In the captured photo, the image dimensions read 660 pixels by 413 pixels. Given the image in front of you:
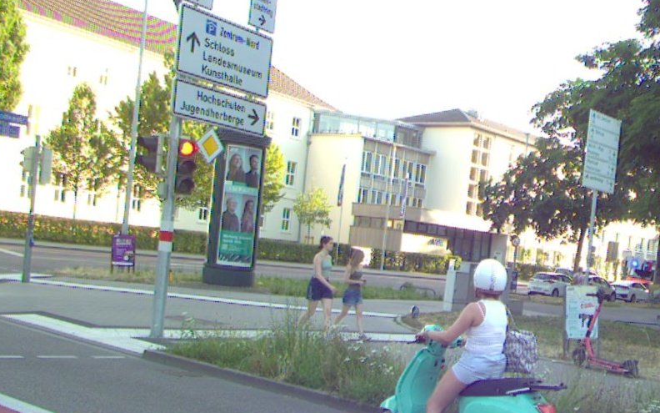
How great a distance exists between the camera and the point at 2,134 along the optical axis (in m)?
17.7

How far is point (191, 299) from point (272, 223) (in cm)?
5545

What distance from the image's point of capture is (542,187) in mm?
40133

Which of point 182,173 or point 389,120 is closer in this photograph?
point 182,173

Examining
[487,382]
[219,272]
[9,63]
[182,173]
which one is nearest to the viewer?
[487,382]

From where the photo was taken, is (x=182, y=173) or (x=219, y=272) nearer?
(x=219, y=272)

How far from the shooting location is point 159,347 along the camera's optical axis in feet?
40.6

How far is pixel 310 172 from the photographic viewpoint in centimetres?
7819

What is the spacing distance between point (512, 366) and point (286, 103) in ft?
232

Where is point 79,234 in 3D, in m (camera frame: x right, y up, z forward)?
(-12.35, -1.45, 44.07)

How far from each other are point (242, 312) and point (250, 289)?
695 cm

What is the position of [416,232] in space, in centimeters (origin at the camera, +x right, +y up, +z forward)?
(697, -200, 6548)

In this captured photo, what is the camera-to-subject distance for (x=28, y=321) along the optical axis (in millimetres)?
13976

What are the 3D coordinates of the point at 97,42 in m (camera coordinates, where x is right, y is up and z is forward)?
(-15.70, 10.73, 61.83)

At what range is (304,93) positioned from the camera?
8037cm

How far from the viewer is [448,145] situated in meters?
79.5

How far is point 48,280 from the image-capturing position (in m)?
23.0

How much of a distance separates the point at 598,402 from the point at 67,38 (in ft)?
189

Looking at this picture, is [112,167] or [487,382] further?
[112,167]

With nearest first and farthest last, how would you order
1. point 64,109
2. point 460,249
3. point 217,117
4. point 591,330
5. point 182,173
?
point 591,330
point 217,117
point 182,173
point 64,109
point 460,249

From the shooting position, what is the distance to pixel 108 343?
12.5 m

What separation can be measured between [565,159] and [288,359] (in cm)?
2765

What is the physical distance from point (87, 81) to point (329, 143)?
75.0 feet
